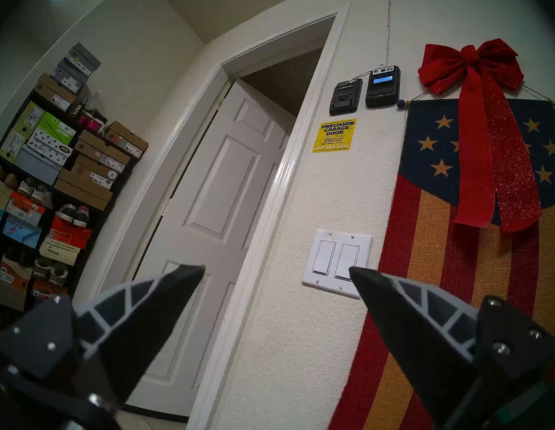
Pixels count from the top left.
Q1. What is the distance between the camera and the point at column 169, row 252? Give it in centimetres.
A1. around 111.2 cm

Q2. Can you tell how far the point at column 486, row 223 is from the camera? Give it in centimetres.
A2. around 27.2 cm

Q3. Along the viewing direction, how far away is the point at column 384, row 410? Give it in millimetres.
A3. around 272 mm

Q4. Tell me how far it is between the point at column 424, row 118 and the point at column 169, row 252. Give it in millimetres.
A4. around 1153 mm

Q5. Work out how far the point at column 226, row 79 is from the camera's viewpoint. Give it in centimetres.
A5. around 138.6 cm

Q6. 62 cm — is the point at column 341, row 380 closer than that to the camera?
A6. yes

